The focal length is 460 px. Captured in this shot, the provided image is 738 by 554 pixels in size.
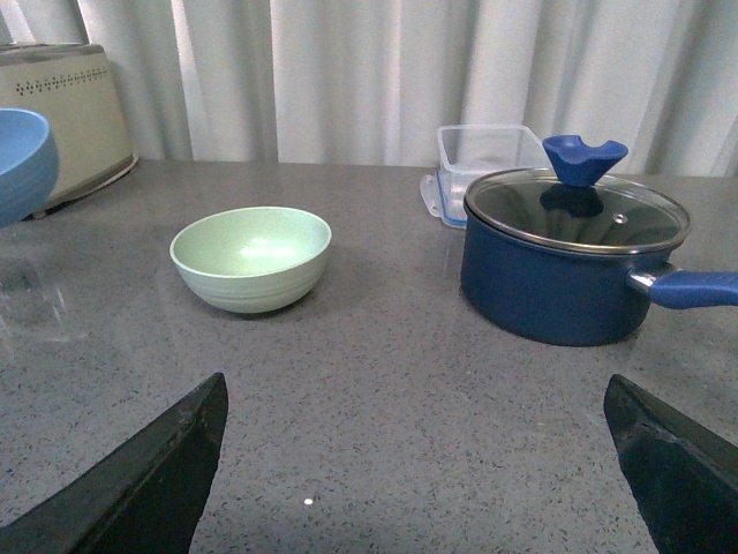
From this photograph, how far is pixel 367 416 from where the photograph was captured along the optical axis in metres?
0.293

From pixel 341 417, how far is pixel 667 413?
0.750ft

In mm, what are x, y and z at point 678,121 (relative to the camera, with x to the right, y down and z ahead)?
(492, -256, 724)

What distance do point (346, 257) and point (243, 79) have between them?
1.352ft

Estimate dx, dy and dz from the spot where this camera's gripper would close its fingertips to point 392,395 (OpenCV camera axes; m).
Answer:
(0.008, 0.053, 0.208)

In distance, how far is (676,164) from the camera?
74.5 centimetres

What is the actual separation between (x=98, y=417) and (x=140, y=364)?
0.170 ft

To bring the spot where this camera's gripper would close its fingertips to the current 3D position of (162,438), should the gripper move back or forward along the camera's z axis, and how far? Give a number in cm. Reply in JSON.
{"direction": "back", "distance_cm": 2.4}

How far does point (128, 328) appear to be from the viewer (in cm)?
37.4

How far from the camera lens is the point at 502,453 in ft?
0.880

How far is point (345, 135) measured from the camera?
2.511ft

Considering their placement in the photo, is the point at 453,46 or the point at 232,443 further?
the point at 453,46

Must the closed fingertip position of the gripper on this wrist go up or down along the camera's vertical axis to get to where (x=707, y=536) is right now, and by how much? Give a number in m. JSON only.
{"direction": "down", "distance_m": 0.018}

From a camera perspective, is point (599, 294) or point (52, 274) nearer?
point (599, 294)

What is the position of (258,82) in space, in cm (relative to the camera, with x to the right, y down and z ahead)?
(-17.8, -32.1, 73.4)

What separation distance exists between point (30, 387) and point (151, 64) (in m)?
0.582

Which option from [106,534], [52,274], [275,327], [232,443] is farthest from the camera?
[52,274]

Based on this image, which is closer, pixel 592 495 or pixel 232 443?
pixel 592 495

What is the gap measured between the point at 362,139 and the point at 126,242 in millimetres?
412

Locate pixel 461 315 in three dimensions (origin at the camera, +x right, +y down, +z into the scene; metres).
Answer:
(0.078, 0.028, 0.389)

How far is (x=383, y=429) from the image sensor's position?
28.3cm

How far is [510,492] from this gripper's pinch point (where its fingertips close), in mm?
185

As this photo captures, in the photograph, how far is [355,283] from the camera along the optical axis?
43.4 cm

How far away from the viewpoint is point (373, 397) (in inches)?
12.07

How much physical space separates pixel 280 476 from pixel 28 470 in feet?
0.474

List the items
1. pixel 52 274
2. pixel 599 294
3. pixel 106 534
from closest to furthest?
pixel 106 534 < pixel 599 294 < pixel 52 274

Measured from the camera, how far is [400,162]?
0.752m
